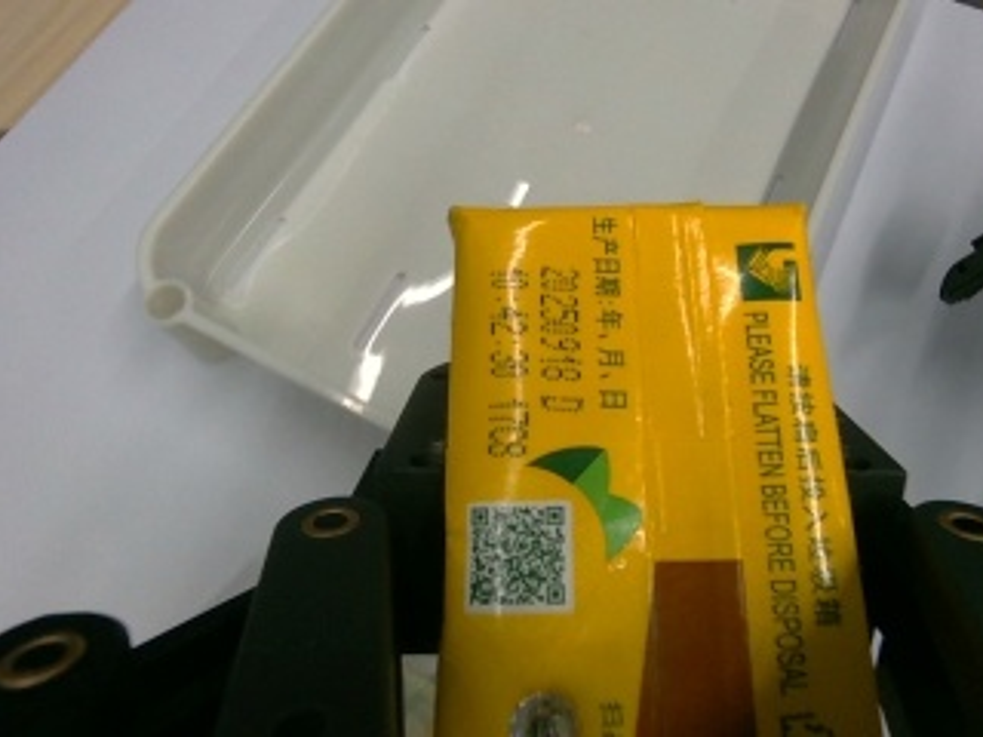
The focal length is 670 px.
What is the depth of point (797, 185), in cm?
28.1
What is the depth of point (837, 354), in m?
0.263
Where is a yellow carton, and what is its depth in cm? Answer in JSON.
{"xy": [655, 615], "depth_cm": 6.8}
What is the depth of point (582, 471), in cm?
7.2
